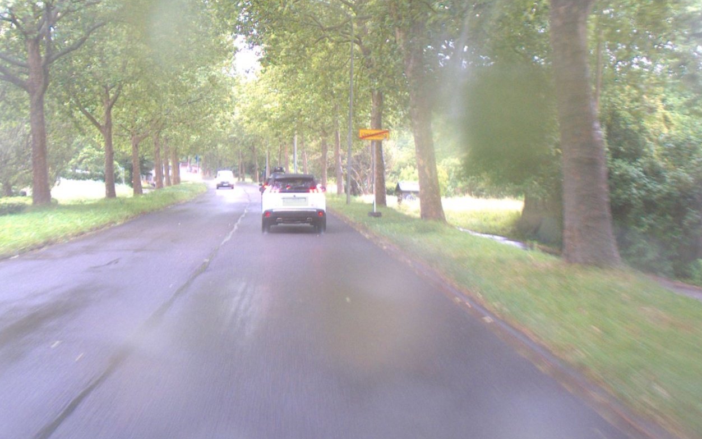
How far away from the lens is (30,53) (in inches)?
1361

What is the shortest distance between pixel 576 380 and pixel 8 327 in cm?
552

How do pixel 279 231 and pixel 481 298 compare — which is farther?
pixel 279 231

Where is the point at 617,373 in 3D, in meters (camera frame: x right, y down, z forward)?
(1.93, 1.06, 6.70)

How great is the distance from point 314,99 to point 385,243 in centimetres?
3829

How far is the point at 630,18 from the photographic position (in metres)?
18.8

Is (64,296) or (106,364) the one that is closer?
(106,364)

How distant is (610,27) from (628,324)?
1329 cm

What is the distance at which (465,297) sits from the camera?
1172 cm

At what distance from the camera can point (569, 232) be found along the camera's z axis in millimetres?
14244

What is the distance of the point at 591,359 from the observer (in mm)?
7325

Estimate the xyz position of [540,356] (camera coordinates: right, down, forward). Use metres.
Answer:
(1.65, 1.14, 8.05)

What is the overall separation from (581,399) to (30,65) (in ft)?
105

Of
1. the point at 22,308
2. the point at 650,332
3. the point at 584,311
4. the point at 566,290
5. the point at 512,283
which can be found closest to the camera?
the point at 650,332

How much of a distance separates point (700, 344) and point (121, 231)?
1949 cm

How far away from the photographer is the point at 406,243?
18215mm

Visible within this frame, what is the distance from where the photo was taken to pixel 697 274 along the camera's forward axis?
23.9 meters

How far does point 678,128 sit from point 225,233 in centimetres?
1466

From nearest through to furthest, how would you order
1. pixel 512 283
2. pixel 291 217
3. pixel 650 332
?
pixel 650 332 < pixel 512 283 < pixel 291 217

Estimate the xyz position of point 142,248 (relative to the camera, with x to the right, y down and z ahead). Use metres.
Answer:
(-4.45, 0.60, 19.25)

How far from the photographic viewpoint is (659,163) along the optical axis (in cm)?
2678

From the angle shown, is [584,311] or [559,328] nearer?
[559,328]

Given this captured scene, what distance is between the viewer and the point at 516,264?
14.1 metres
